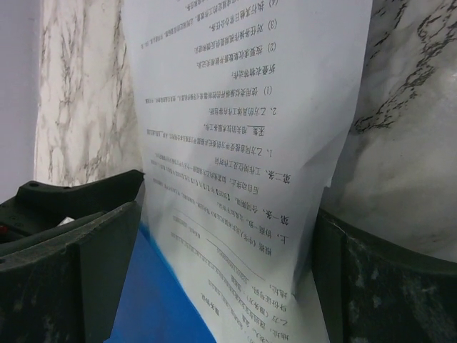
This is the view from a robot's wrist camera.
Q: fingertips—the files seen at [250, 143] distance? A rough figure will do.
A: The files seen at [250, 143] is 39 mm away.
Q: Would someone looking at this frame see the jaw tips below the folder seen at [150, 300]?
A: No.
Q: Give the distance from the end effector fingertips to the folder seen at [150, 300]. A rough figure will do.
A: Estimated at 226 mm.
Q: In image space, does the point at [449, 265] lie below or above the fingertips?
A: In the picture, the point at [449, 265] is below the fingertips.
